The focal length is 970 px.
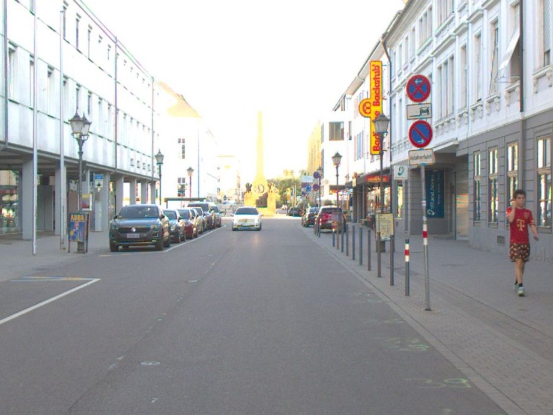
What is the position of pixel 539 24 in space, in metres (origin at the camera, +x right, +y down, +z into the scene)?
(7.19, -4.76, 26.25)

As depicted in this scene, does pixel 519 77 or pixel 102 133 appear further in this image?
pixel 102 133

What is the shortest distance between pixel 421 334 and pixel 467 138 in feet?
80.8

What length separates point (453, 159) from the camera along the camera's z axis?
1690 inches

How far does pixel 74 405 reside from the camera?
296 inches

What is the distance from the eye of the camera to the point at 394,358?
987 centimetres

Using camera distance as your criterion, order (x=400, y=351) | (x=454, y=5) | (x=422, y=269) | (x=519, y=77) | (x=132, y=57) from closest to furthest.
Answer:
1. (x=400, y=351)
2. (x=422, y=269)
3. (x=519, y=77)
4. (x=454, y=5)
5. (x=132, y=57)

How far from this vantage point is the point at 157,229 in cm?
3326

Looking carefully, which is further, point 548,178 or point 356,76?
point 356,76

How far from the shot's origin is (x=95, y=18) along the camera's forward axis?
54.7 m

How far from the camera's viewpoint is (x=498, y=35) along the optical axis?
100ft

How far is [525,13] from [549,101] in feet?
11.5

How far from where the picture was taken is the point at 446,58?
40141 mm

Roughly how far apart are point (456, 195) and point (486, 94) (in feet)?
53.0

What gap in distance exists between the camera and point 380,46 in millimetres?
61216

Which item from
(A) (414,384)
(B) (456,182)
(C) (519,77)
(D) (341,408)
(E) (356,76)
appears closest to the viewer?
(D) (341,408)

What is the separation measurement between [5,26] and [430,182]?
2387 cm

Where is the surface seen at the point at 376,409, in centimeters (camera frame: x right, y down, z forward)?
(77, 148, 744)

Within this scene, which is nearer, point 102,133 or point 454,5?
point 454,5

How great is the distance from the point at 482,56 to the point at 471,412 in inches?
1069

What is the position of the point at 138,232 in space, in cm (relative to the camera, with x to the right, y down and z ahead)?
(-468, 81, 3308)

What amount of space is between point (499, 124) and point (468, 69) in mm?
5742

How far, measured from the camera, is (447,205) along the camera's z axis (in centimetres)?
5088
